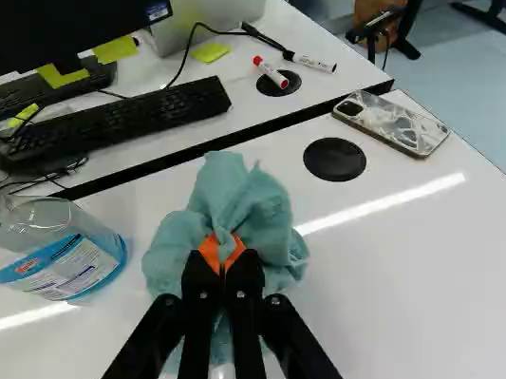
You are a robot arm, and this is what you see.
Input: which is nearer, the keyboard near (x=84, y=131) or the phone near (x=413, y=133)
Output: The phone
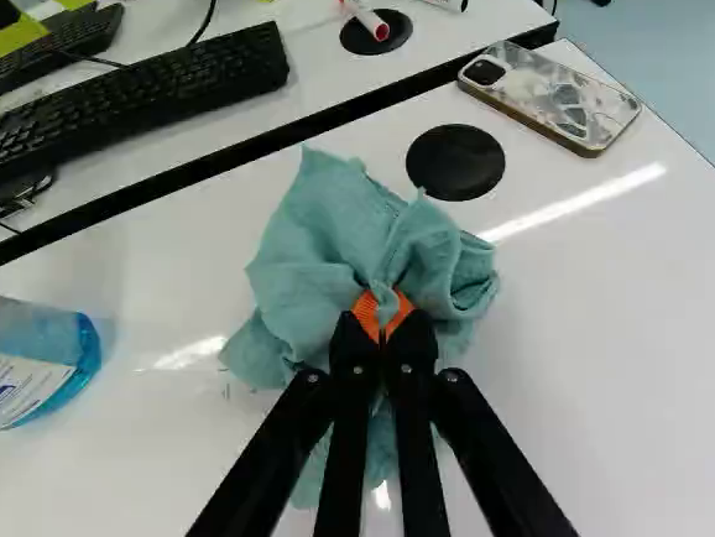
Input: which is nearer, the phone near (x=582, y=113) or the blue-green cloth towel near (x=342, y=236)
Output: The blue-green cloth towel
